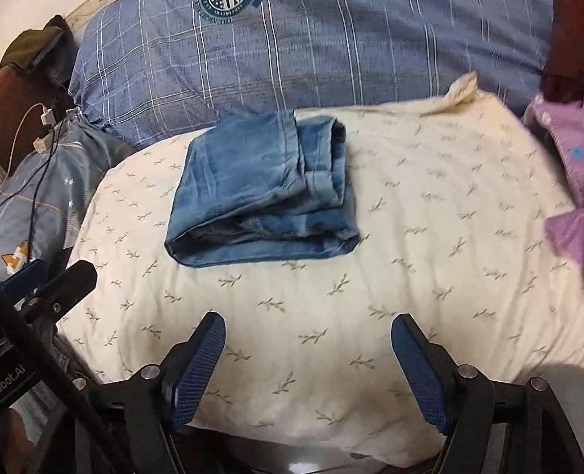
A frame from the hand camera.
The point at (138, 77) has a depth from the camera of 0.519 metres.
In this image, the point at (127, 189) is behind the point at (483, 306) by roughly 0.248 metres.
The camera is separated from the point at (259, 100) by 0.526 metres.
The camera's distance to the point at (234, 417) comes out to 0.217 metres.
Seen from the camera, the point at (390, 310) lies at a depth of 0.237 metres.
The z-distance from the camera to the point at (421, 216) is 0.290 metres.
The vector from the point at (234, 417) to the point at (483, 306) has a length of 0.261 metres.
